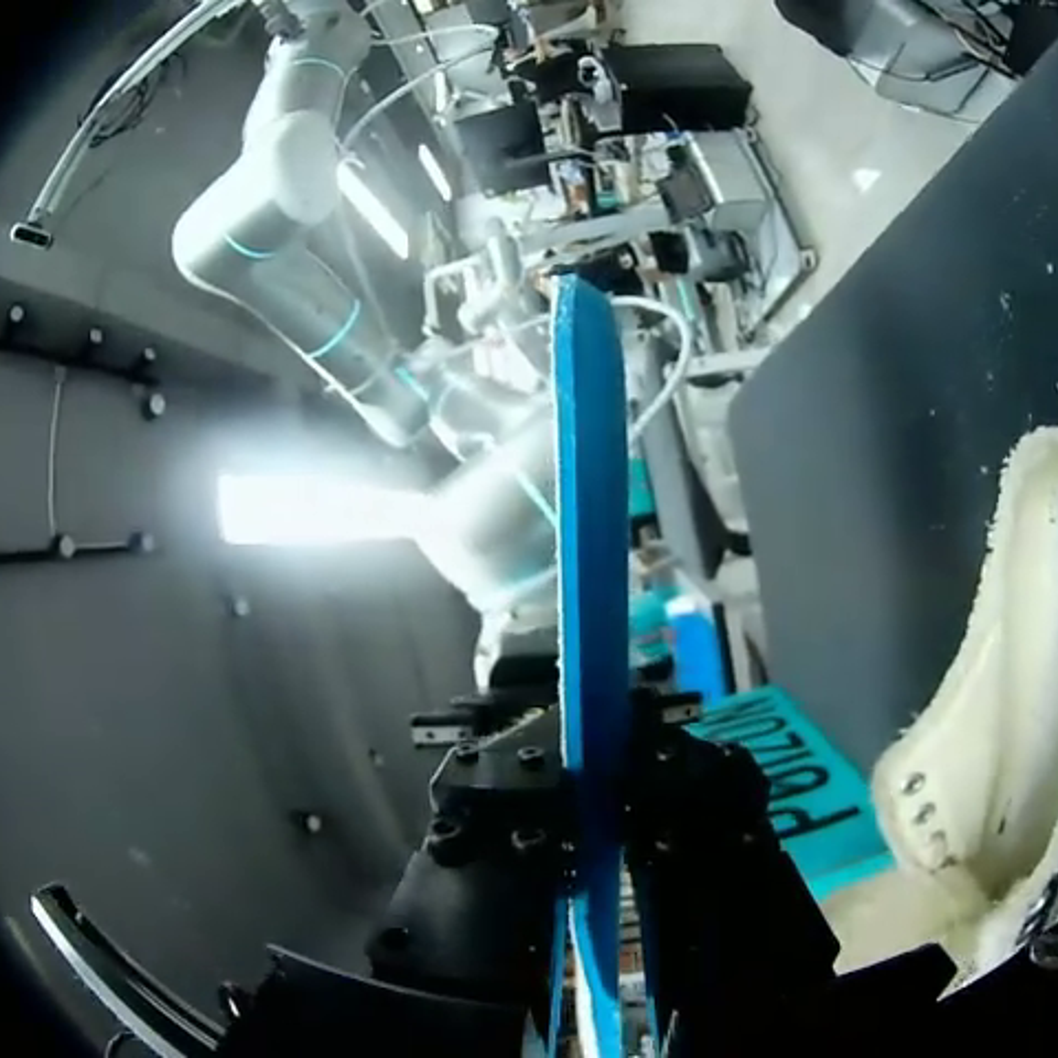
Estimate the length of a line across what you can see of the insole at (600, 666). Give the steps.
True span ≈ 1.2 cm
Opposite edges: (560, 667), (628, 666)
Apparent span = √((628 − 560)² + (667 − 666)²) = 68 px
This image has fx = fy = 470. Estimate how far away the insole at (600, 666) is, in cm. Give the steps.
Depth = focal length × true span ÷ apparent span = 470 × 1.2 ÷ 68 = 8.3 cm
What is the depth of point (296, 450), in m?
2.707
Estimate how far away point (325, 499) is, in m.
2.129
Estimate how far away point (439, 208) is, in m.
4.542
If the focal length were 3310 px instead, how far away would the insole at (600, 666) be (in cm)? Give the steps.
Depth = focal length × true span ÷ apparent span = 3310 × 1.2 ÷ 68 = 58.4 cm
